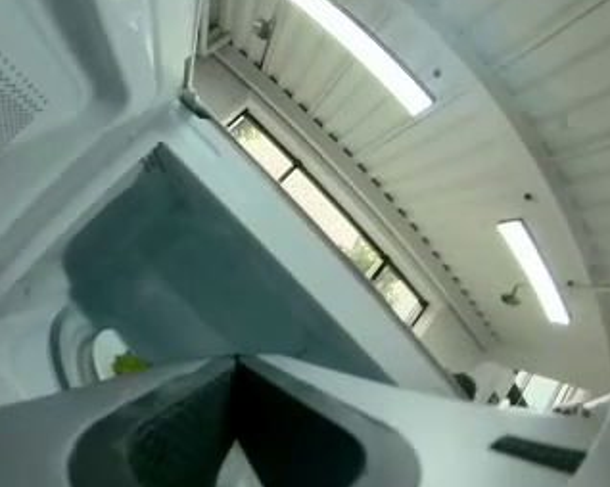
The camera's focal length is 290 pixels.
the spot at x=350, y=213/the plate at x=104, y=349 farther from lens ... the spot at x=350, y=213
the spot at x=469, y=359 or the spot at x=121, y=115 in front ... the spot at x=121, y=115
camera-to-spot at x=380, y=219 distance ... 10.3 ft
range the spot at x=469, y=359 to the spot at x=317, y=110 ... 11.7 ft
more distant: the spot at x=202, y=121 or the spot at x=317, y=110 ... the spot at x=317, y=110
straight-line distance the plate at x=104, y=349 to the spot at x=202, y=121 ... 0.7 ft
